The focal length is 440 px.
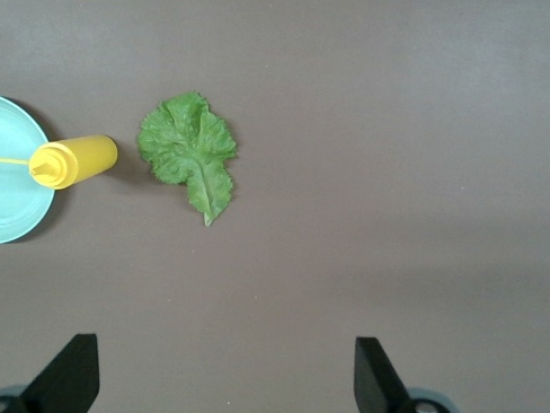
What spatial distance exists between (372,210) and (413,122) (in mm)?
125

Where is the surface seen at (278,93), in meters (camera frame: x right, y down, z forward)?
(0.005, -0.144, 0.550)

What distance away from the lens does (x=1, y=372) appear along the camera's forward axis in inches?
24.72

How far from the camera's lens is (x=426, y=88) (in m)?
0.553

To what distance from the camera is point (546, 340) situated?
24.87 inches

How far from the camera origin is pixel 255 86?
0.548 metres

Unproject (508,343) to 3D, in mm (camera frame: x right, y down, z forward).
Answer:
(330, 193, 632)

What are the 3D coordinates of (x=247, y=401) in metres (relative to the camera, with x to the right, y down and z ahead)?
(-0.041, 0.283, 0.644)

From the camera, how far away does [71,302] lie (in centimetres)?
60.7

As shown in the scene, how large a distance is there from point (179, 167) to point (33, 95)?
21.2 centimetres

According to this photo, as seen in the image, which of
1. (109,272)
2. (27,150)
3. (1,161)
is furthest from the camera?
(109,272)

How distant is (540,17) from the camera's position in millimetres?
537

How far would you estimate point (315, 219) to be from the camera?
58.6 cm

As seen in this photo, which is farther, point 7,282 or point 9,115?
point 7,282

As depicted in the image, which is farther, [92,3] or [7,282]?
[7,282]

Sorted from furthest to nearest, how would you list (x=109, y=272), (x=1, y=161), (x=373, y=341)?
(x=109, y=272) > (x=1, y=161) > (x=373, y=341)

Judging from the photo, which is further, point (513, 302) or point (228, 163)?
point (513, 302)

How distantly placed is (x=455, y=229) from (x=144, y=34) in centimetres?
47.8

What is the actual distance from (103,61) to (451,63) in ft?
1.443

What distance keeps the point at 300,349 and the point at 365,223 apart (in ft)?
0.661

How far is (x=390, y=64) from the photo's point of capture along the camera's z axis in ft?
1.790

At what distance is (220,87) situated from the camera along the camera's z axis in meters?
0.547

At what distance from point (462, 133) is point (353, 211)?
0.172 m
